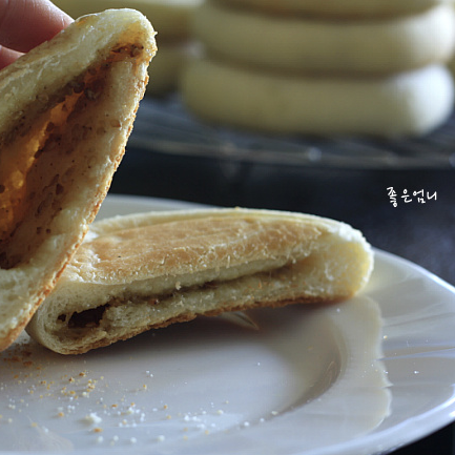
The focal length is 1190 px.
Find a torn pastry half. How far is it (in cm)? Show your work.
Position in the image: (194, 271)
Edge pixels: (43, 303), (368, 243)
Size in pixels = sqrt((368 - 43)**2 + (303 - 243)**2) = 330 px
Physical size ~ 9.0 cm
Depth = focal length * physical size / size in pixels = 1190 * 9.0 / 330 = 32.5 cm
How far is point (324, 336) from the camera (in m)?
0.32
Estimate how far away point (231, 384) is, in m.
0.30
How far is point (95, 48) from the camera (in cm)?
28.9
